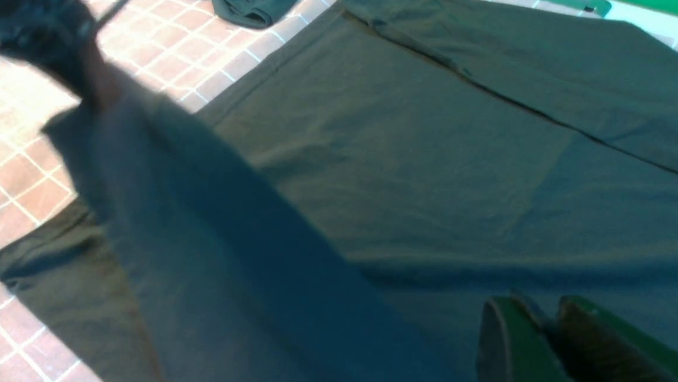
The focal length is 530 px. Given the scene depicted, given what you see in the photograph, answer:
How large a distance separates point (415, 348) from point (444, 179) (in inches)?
6.49

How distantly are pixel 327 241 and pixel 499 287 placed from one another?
132 mm

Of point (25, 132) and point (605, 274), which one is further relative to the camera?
point (25, 132)

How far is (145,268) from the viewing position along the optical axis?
1.345 feet

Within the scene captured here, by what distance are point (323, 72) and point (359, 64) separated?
41mm

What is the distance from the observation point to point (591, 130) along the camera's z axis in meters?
0.488

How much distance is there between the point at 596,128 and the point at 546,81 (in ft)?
0.251

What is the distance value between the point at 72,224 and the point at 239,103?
20.8 cm

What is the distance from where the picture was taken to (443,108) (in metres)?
0.535

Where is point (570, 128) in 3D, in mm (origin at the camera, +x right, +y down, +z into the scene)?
(213, -58, 495)

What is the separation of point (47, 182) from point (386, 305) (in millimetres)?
369

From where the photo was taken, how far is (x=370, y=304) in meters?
0.375

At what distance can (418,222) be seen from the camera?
44.5 centimetres

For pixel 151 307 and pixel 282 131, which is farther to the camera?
pixel 282 131

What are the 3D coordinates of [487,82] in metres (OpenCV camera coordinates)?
(0.152, -0.111, 0.550)

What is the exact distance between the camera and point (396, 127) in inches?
20.66

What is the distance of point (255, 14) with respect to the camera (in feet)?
2.255

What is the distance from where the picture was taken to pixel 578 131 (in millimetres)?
492

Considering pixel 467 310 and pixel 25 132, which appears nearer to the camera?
pixel 467 310

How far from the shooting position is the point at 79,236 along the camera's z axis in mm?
471

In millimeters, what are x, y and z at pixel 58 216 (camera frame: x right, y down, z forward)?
(-259, 24, 496)
